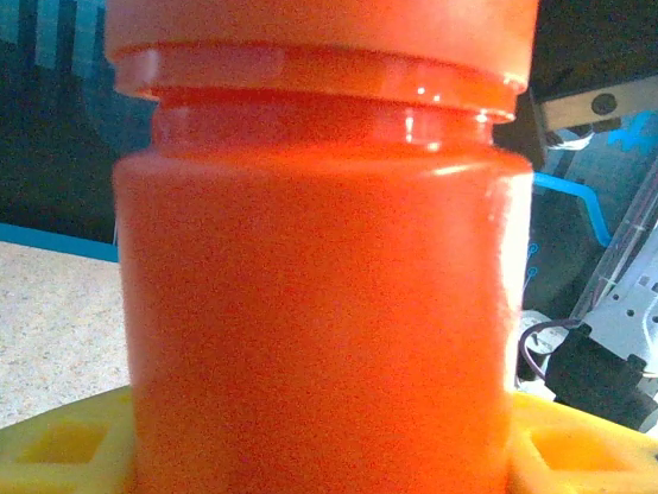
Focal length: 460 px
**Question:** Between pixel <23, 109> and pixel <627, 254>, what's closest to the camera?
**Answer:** Pixel <23, 109>

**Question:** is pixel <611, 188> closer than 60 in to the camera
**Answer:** Yes

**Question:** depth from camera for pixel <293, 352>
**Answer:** Roughly 2.0 in

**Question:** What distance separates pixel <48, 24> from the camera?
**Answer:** Roughly 20.8 in

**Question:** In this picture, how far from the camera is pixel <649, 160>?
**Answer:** Roughly 28.1 in

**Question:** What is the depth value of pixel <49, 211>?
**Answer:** Roughly 24.5 in

